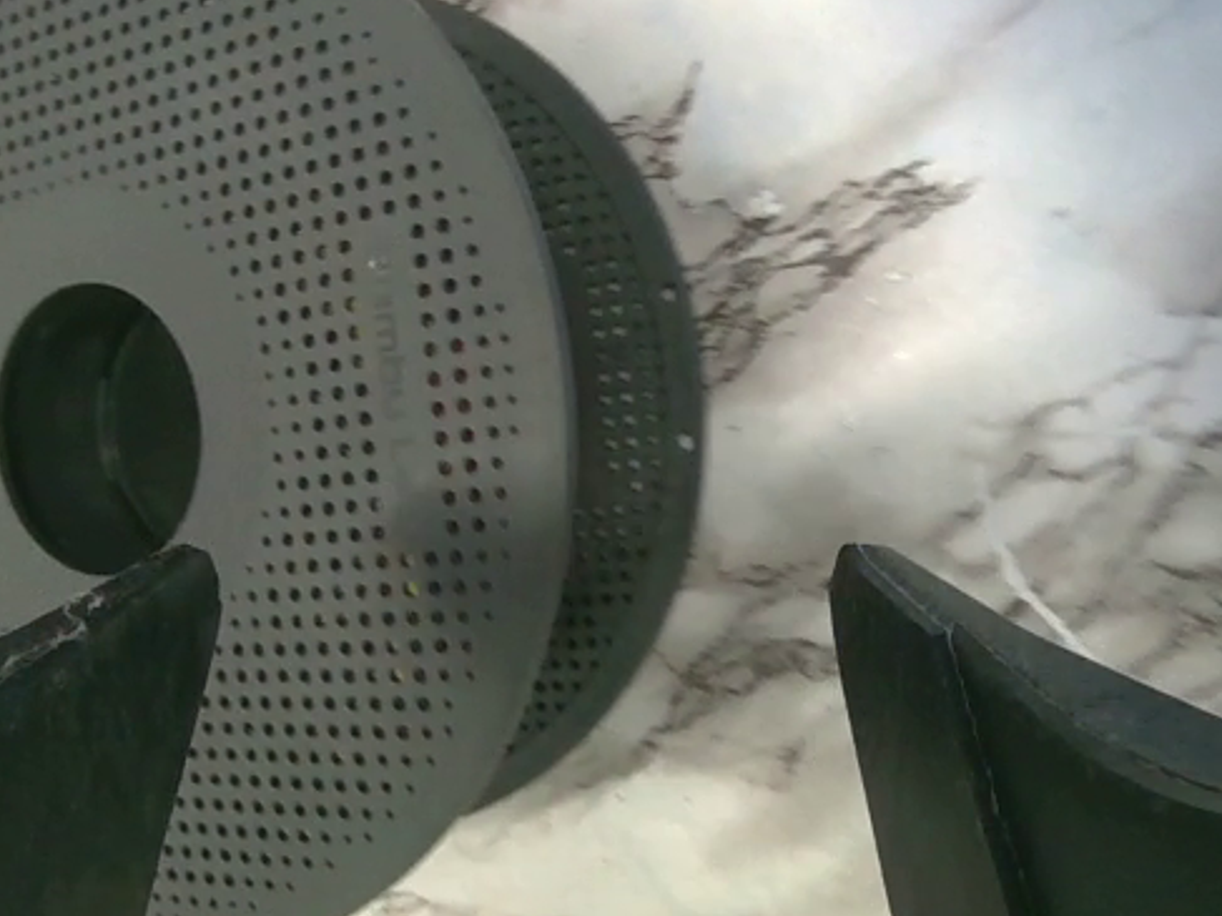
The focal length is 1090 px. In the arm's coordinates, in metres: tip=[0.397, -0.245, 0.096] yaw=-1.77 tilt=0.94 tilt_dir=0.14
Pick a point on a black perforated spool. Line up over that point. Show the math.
Black perforated spool: at (169, 294)
Where the gripper would land: (565, 561)
Gap right in the picture ≈ -0.076 m
Gap up in the picture ≈ 0.043 m
Picture right, in the arm's axes = (cos(yaw), sin(yaw)) = (cos(-1.77), sin(-1.77)) = (-0.198, -0.980)
Picture up, in the arm's axes = (-sin(yaw), cos(yaw)) = (0.980, -0.198)
Move = gap right × picture right + gap up × picture up = -0.076 × (-0.198, -0.980) + 0.043 × (0.980, -0.198) = (0.057, 0.066) m
Goal = tip + move = (0.397, -0.245) + (0.057, 0.066) = (0.454, -0.179) m
Distance to move = √(0.057² + 0.066²) = 0.087 m
Lined up before moving (within 0.02 m)? 0.087 ≥ 0.02, so no
